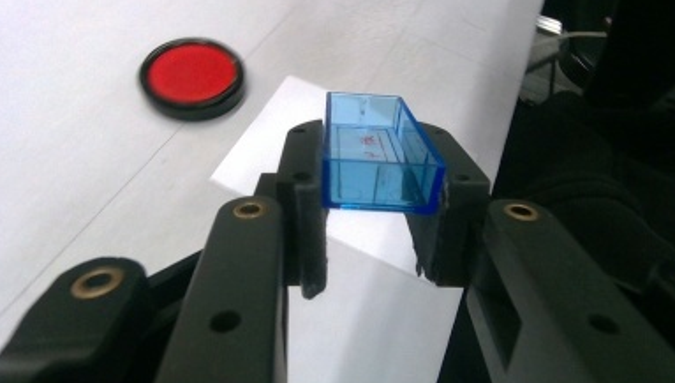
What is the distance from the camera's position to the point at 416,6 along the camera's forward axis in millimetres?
351

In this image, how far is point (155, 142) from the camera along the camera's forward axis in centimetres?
23.9

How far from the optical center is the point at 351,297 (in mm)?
205

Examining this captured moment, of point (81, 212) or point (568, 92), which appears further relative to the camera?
point (568, 92)

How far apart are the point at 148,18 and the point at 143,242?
0.192 meters

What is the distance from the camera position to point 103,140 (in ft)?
0.771

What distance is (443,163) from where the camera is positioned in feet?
0.288

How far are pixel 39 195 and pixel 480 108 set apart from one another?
295 millimetres

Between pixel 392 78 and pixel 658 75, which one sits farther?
pixel 658 75

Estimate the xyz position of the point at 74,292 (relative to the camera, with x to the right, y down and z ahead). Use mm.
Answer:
(-39, 15, 57)

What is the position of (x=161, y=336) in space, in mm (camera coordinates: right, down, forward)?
(-29, 23, 62)

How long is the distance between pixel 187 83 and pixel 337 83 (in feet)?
0.344

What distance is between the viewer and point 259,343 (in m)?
0.049

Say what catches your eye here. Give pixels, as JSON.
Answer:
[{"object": "clear blue plastic cap", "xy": [379, 156]}]

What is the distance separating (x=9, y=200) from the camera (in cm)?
20.8

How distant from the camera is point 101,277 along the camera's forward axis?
0.061m

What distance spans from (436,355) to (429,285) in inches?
1.45
